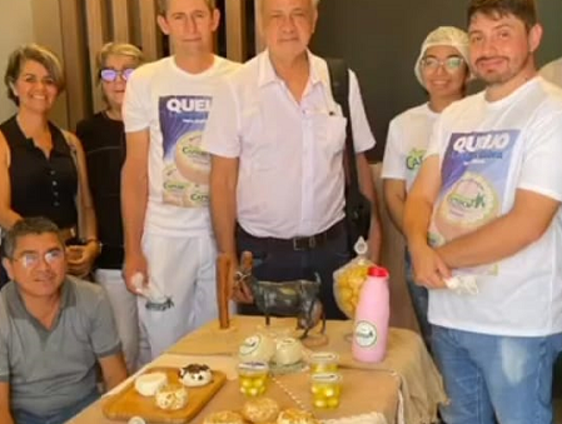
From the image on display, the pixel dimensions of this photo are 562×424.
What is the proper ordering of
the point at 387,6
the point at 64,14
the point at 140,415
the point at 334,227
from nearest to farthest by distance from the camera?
1. the point at 140,415
2. the point at 334,227
3. the point at 64,14
4. the point at 387,6

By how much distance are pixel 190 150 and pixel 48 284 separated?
684 mm

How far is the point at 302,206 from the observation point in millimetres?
2564

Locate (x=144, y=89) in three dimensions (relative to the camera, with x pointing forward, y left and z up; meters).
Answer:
(2.72, 0.42, 0.38)

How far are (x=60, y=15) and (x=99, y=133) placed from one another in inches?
30.0

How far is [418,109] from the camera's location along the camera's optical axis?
2.67 metres

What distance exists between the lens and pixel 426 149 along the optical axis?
260 centimetres

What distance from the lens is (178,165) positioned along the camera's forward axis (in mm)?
2709

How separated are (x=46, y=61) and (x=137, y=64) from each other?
31 centimetres

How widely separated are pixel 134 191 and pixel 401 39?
8.70ft

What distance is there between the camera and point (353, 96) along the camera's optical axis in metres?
2.69

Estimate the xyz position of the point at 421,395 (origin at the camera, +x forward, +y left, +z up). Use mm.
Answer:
(2033, -324, -427)

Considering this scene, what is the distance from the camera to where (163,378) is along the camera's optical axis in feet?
5.88

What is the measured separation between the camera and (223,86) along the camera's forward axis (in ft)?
8.43

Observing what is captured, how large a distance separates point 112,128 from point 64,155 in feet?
0.64

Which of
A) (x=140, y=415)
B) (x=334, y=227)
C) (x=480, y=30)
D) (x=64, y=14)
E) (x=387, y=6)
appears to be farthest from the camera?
(x=387, y=6)

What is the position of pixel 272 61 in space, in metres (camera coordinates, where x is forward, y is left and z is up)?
(2.54, 0.03, 0.42)

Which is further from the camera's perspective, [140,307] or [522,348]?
[140,307]

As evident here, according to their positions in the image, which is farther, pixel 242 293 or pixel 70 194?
pixel 70 194

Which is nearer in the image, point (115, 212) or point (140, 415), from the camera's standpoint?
point (140, 415)

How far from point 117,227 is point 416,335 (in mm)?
1234

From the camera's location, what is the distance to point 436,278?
2.12 meters

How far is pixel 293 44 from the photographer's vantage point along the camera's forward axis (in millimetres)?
2486
